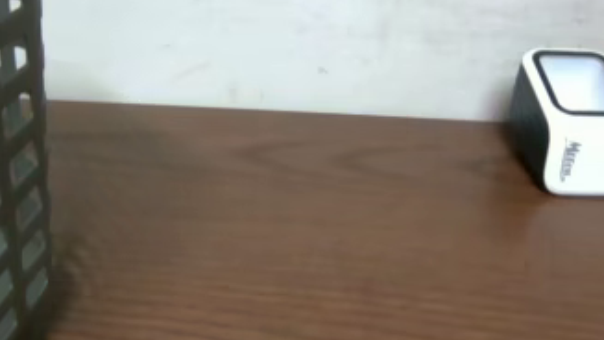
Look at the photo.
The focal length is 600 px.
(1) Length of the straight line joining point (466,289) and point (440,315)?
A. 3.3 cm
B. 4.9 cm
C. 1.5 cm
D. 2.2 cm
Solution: A. 3.3 cm
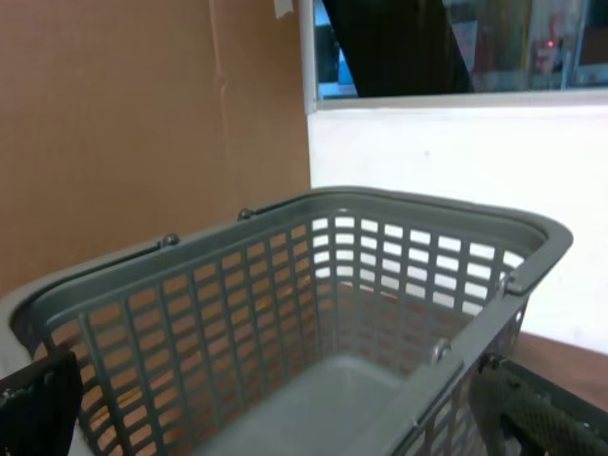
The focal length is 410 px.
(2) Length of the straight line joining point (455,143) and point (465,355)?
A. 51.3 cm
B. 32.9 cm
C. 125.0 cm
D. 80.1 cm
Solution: A. 51.3 cm
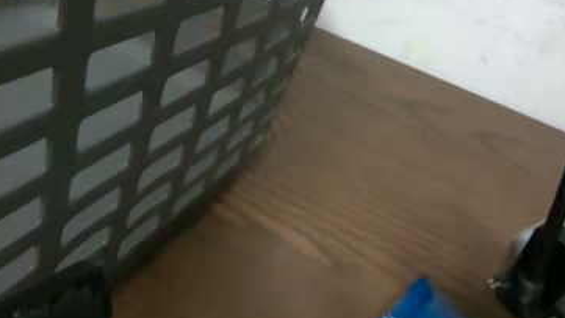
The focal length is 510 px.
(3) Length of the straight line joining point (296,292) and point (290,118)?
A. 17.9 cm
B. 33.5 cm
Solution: A. 17.9 cm
